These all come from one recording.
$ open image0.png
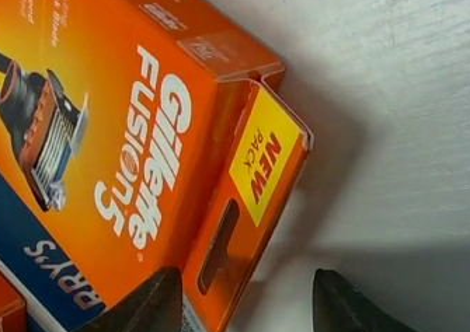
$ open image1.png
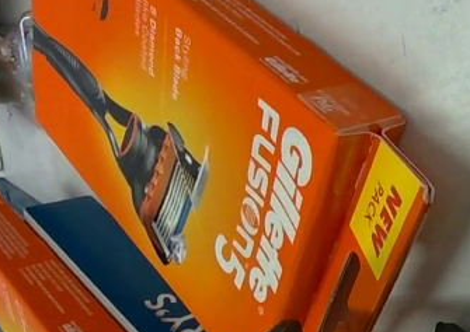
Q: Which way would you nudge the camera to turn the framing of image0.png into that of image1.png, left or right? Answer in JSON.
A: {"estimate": "left"}
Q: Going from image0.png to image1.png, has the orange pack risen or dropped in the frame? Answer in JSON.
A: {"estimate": "dropped"}
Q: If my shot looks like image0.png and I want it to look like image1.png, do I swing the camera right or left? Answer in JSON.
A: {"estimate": "left"}
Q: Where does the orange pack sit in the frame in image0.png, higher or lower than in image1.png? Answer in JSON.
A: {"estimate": "higher"}
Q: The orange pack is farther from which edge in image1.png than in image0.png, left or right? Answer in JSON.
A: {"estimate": "left"}
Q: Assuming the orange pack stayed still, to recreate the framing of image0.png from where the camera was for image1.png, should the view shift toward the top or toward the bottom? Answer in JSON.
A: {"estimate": "toward the bottom"}
